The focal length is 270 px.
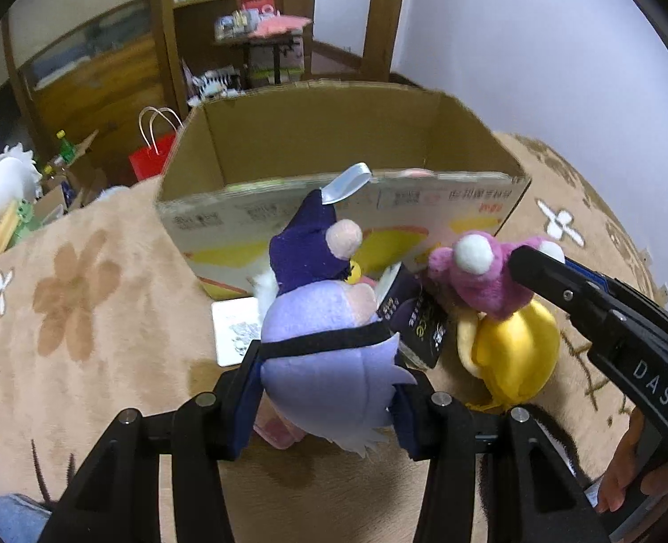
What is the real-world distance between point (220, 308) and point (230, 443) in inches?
6.15

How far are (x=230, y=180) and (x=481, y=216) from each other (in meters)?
0.245

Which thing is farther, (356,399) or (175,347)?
(175,347)

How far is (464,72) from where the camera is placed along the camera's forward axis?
121.4cm

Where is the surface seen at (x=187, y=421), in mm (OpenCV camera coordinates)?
(-40, 41, 60)

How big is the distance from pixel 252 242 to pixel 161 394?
134 millimetres

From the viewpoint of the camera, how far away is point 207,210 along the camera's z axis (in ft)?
0.409

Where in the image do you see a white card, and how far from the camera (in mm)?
[236, 331], 194 mm

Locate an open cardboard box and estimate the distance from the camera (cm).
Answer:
[327, 132], 24.6 cm

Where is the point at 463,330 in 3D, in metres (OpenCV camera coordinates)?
(0.085, 0.038, 0.163)

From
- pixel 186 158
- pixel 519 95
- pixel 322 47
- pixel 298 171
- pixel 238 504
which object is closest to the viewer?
pixel 238 504

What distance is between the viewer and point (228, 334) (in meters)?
0.191

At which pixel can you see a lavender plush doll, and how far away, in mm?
(327, 355), 81 mm

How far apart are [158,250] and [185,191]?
10.0 cm

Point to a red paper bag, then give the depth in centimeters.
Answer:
(151, 157), 56.5 centimeters

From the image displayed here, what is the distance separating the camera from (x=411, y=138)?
10.44 inches

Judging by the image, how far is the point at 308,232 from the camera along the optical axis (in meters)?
0.101

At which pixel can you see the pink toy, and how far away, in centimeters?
[478,275], 13.1 centimeters

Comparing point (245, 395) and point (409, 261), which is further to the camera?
point (409, 261)

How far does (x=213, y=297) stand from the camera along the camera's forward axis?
20.2 centimetres

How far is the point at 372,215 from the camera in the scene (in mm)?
154

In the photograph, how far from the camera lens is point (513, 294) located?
12.8 cm
